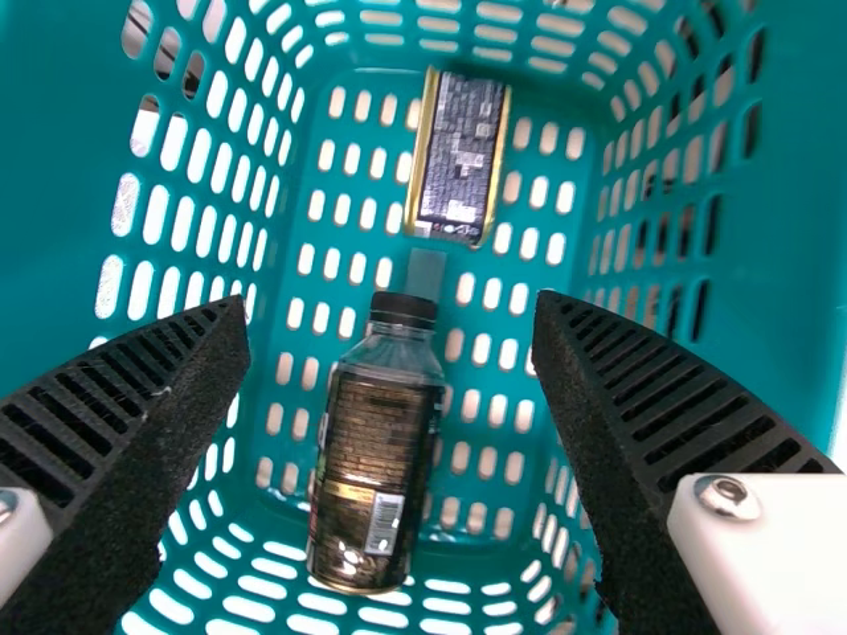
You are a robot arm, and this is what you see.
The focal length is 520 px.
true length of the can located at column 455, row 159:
9 centimeters
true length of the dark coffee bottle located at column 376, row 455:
17 centimeters
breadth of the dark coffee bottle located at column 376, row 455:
7 centimeters
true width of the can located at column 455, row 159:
5 centimeters
